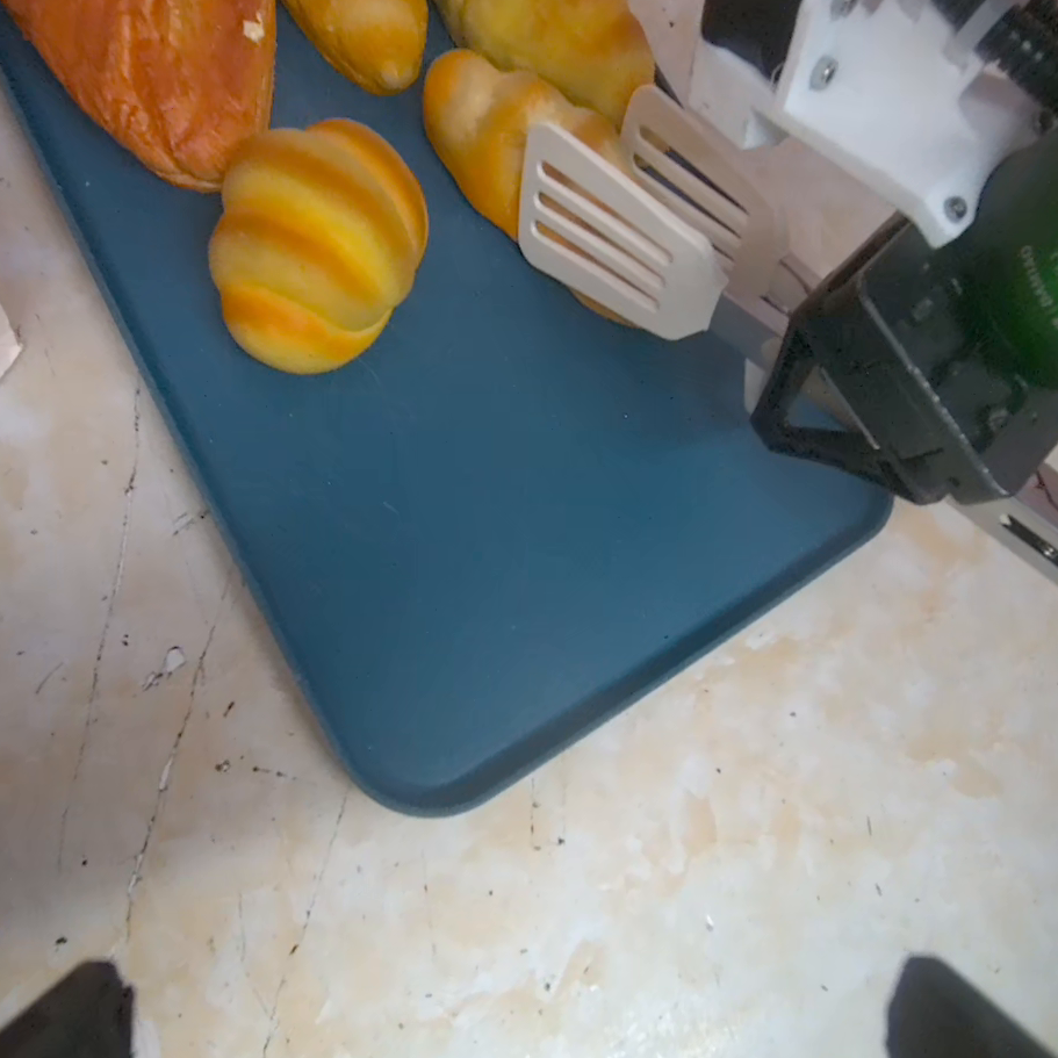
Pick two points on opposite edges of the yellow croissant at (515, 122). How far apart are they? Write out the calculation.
Physical span ≈ 5.2 cm
Edges: (446, 167), (562, 92)
Apparent span = √((562 − 446)² + (167 − 92)²) = 138 px
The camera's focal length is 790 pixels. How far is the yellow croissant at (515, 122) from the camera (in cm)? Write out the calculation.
Distance from the camera = focal length × physical span / apparent span = 790 × 5.2 / 138 = 29.8 cm
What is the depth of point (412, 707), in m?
0.265
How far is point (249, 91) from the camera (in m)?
0.285
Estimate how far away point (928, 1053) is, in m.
0.084
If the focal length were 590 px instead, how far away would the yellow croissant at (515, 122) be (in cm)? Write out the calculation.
Distance from the camera = focal length × physical span / apparent span = 590 × 5.2 / 138 = 22.2 cm
